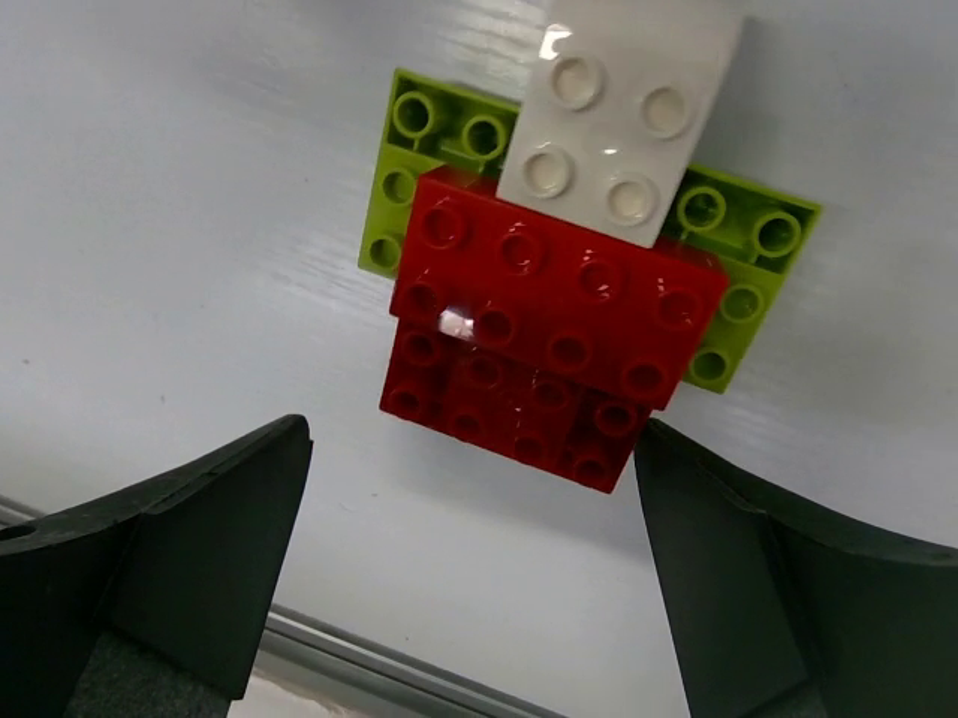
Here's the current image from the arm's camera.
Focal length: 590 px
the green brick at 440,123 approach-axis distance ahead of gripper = 41 mm.
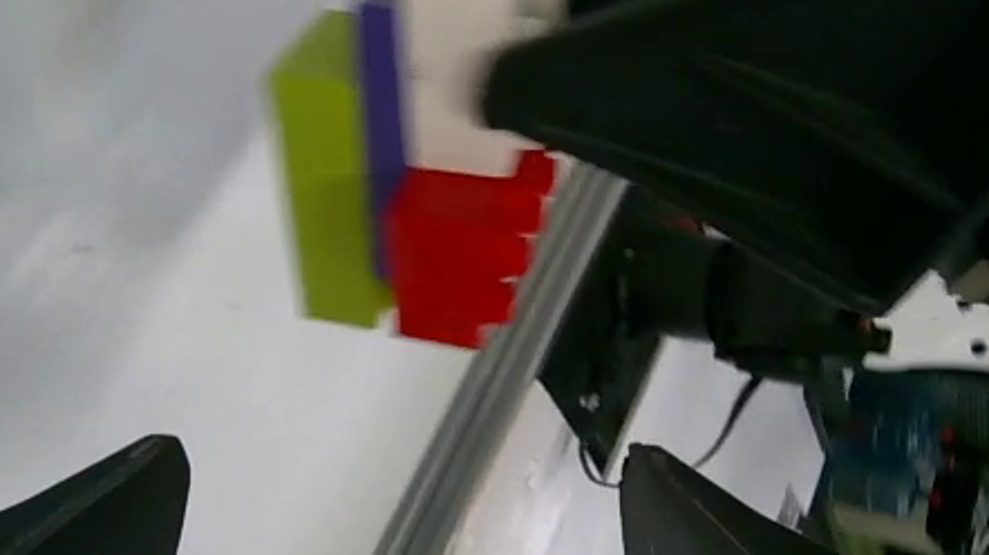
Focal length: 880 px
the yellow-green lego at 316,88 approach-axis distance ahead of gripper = 64 mm.
